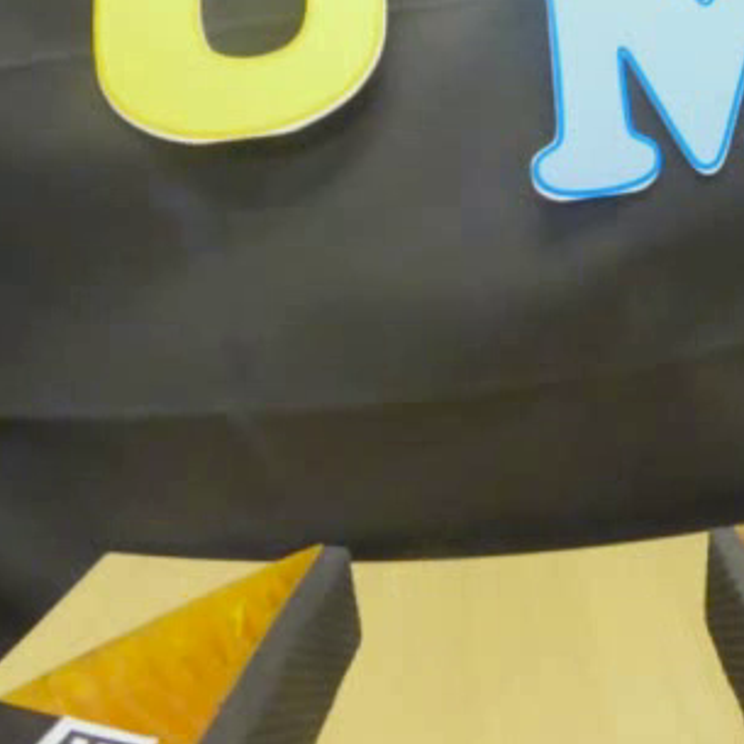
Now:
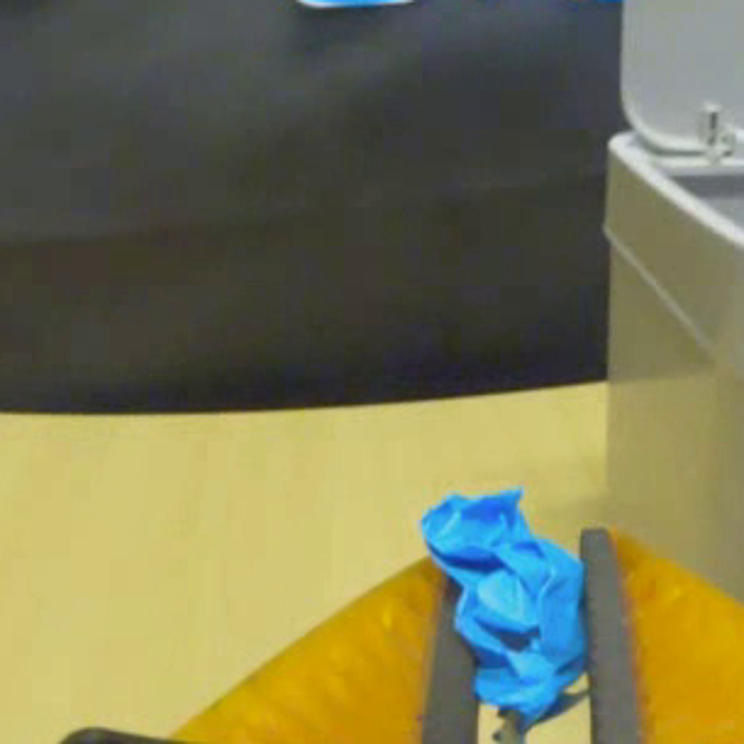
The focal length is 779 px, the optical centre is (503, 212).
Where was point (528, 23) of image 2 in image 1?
[740, 197]
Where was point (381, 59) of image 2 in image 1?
[618, 242]
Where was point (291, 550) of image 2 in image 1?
[577, 674]
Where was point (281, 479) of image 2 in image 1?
[557, 615]
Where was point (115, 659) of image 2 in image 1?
out of view
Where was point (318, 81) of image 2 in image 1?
[563, 266]
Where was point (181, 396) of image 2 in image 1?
[444, 545]
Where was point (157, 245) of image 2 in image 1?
[425, 412]
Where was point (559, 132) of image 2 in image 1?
out of view
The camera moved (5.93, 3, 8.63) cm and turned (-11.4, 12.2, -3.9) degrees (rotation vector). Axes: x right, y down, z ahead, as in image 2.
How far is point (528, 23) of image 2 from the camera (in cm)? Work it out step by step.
Match in image 1: (740, 197)
Lens distortion: too large to triangulate
Depth by eye: about 65.1 cm
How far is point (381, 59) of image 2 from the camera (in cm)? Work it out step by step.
Match in image 1: (618, 242)
Lens distortion: too large to triangulate
Depth by eye: about 62.5 cm
